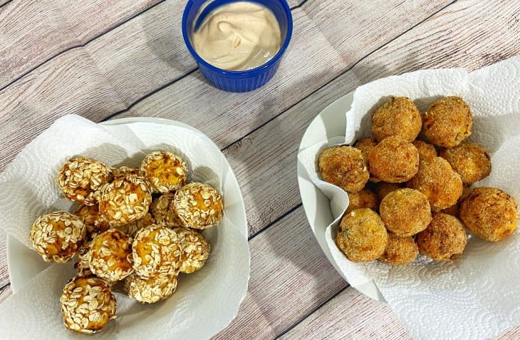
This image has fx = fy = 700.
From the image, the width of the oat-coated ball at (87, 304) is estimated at 4.1 centimetres.
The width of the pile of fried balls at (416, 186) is 15.0 centimetres.
